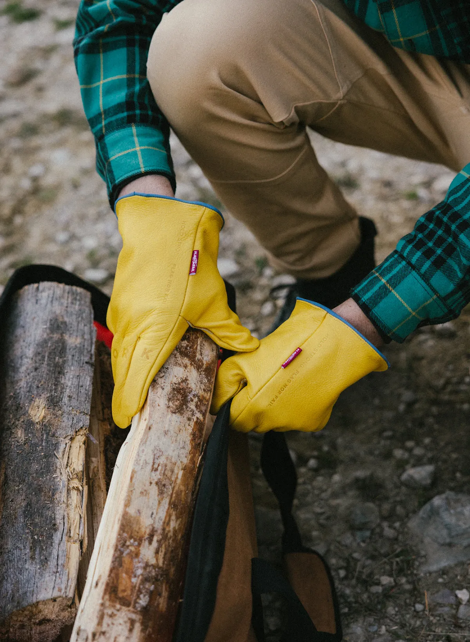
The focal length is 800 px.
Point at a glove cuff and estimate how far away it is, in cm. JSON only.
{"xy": [169, 198], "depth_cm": 81.6}
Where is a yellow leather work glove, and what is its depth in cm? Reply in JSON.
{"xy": [164, 292], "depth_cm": 78.5}
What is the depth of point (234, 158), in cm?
92.1
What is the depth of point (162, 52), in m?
0.863
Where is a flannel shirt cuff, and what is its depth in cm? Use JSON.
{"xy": [399, 298], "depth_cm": 79.2}
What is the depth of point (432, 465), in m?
0.961
